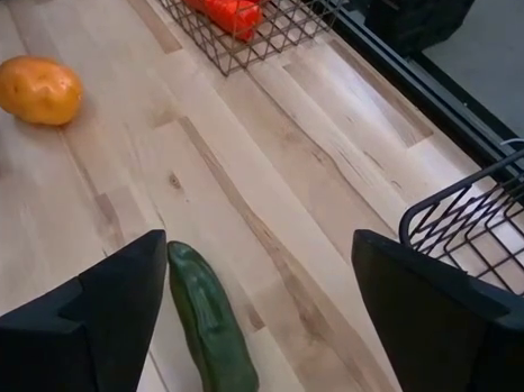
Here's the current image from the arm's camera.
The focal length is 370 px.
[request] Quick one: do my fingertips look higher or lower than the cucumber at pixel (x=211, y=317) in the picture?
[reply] Higher
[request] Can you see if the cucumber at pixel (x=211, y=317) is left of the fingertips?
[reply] Yes
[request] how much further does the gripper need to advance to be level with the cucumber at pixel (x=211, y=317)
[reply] Approximately 4 in
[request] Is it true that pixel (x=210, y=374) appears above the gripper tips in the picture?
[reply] No
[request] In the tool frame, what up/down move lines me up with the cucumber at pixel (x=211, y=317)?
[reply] 5 in down
